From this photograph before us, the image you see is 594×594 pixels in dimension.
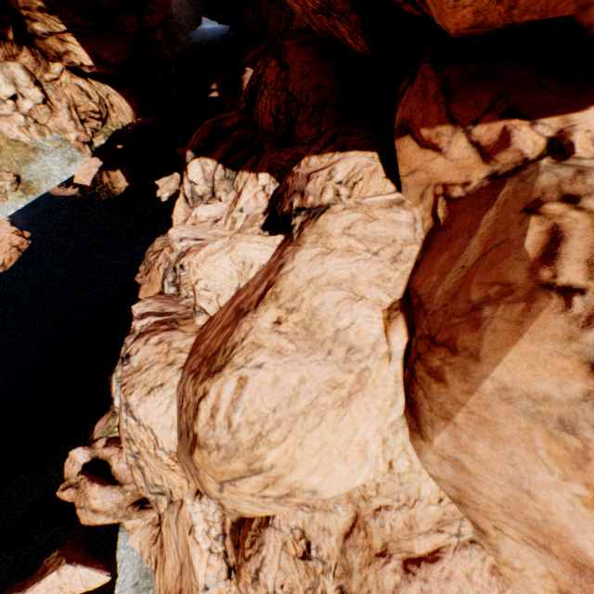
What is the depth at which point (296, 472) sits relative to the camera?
474cm

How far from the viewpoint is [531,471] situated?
3.75 meters

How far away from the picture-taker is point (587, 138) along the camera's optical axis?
15.9 feet

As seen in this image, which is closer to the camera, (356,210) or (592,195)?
(592,195)

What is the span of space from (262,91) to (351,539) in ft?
55.6

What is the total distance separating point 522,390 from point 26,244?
2602 centimetres

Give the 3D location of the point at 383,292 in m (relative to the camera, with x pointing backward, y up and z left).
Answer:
(-5.93, 0.08, -1.73)

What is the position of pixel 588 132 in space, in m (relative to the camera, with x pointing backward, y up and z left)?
(-4.91, 2.73, -4.83)

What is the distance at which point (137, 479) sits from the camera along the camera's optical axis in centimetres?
882

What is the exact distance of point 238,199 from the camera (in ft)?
44.8

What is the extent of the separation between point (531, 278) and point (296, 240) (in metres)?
4.60

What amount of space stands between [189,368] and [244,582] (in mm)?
3804

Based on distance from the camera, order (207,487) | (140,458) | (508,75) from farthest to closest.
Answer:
(140,458), (508,75), (207,487)

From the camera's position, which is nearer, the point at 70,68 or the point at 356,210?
the point at 356,210

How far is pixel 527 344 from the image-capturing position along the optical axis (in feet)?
12.0

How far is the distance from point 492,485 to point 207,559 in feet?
19.3

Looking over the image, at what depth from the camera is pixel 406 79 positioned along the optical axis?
824cm

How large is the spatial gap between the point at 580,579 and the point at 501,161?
249 inches

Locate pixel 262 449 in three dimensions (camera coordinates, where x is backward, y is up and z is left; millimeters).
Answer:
(-4719, -2426, 553)

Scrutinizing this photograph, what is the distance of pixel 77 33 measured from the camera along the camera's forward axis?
23750mm

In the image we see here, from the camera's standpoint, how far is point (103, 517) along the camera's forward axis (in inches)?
403

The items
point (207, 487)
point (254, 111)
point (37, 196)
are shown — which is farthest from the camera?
point (37, 196)

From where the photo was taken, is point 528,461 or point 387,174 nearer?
point 528,461
